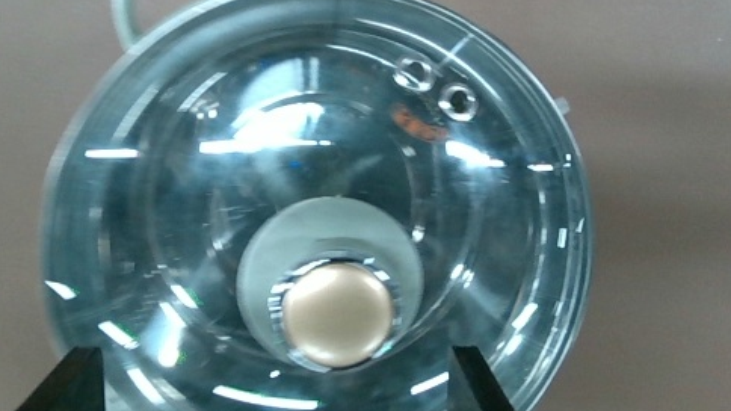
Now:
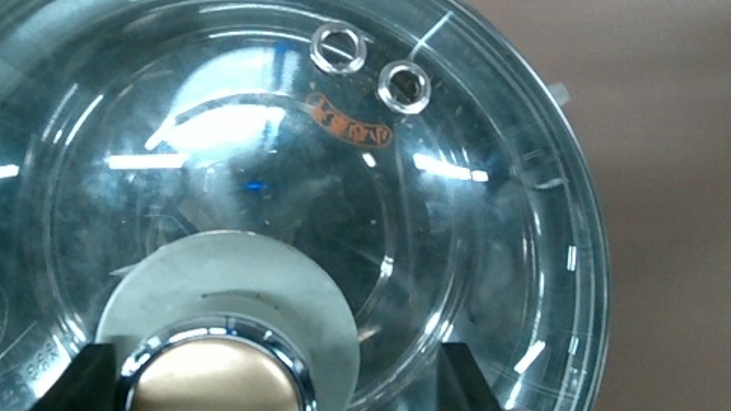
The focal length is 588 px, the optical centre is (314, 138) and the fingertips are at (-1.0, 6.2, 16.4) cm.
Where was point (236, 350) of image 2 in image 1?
[349, 271]
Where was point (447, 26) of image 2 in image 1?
[487, 54]
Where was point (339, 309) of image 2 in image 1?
[408, 253]
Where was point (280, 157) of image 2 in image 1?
[340, 144]
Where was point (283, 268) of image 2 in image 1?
[373, 222]
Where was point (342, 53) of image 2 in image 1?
[416, 77]
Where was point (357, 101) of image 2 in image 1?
[425, 110]
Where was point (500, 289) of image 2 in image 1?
[508, 256]
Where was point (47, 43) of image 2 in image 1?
[193, 56]
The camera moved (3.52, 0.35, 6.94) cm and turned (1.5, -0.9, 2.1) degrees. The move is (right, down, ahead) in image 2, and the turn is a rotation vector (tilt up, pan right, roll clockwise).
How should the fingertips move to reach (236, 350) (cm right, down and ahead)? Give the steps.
Match in image 1: (349, 271)
Lens distortion: small
Corrected for the turn = (349, 271) rotated by (-1.5, 0.9, -2.1) degrees = (364, 286)
Shift in x = 364 - 236 = 128 px
Pixels from centre = 364 - 314 = 50 px
Depth = (focal length · move right - pixels from centre · move ahead) / shift = (588 · 3.52 - 50 · 6.94) / 128 = (2069.76 - 347) / 128 = 1722.76 / 128 = 13.5 cm
Right of the camera = (x - centre x) · depth / focal length = (236 - 314) · 13.5 / 588 = -1.8 cm
Down from the camera = (y - centre y) · depth / focal length = (350 - 138) · 13.5 / 588 = 4.9 cm
From the fingertips = (right, down, depth) - fingertips = (-1.8, 4.9, 13.5) - (-1.0, 6.2, 16.4) = (-0.8, -1.3, -2.9) cm
Would the fingertips close on that exact spot? maybe
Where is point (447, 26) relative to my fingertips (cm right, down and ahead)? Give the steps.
Match in image 1: (487, 54)
Lens distortion: small
Corrected for the turn = (487, 54) rotated by (-1.5, 0.9, -2.1) degrees = (494, 63)
Shift in x = 494 - 447 = 47 px
Pixels from centre = 494 - 314 = 180 px
Depth = (focal length · move right - pixels from centre · move ahead) / shift = (588 · 3.52 - 180 · 6.94) / 47 = (2069.76 - 1249.2) / 47 = 820.56 / 47 = 17.5 cm
Right of the camera = (x - centre x) · depth / focal length = (447 - 314) · 17.5 / 588 = 4.0 cm
Down from the camera = (y - centre y) · depth / focal length = (26 - 138) · 17.5 / 588 = -3.3 cm
From the fingertips = (right, down, depth) - fingertips = (4.0, -3.3, 17.5) - (-1.0, 6.2, 16.4) = (5.0, -9.5, 1.1) cm
Would the fingertips close on that exact spot? no
